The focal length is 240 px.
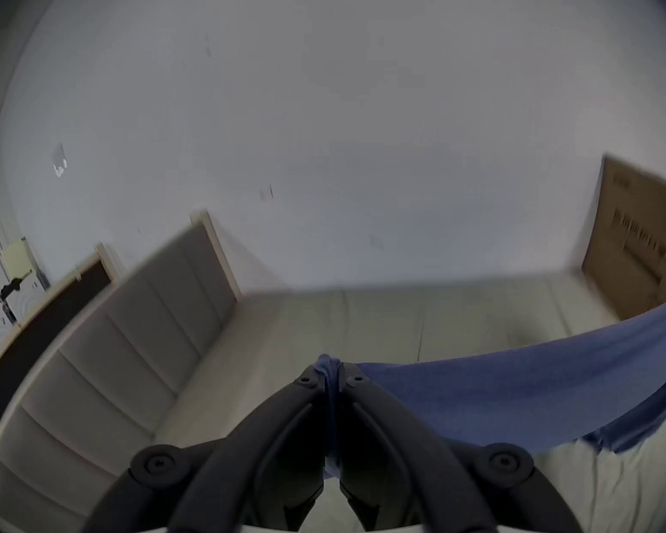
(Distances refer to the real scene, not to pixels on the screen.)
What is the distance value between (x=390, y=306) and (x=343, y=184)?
0.392m

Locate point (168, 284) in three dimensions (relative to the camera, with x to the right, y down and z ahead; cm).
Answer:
(-46.8, 5.1, 59.2)

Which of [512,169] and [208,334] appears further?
[208,334]

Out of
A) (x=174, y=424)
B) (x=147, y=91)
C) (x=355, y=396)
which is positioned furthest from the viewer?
(x=147, y=91)

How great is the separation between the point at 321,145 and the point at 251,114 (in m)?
0.234

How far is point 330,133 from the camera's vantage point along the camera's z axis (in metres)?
0.614

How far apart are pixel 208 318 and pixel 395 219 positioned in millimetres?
693

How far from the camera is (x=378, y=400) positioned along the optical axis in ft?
0.250

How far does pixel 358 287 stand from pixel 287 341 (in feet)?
1.017

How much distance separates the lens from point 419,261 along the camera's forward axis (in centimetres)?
79.6

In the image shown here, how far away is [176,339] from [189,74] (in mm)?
831

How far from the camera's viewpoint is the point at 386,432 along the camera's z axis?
0.060 meters

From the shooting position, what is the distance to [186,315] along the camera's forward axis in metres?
0.642

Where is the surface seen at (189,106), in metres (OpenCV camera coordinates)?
(-0.467, -0.522, 0.588)

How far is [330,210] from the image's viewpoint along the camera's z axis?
742 millimetres

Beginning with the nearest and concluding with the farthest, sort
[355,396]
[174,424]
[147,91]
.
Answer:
1. [355,396]
2. [174,424]
3. [147,91]

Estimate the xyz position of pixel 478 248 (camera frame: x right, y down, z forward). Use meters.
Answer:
(0.498, -0.061, 0.736)

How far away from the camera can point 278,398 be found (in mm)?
79

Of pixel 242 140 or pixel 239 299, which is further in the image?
pixel 239 299

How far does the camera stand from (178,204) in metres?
0.789

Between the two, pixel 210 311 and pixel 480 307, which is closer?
pixel 480 307

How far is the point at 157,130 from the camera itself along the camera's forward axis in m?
0.632

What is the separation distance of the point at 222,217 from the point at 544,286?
1.159 meters
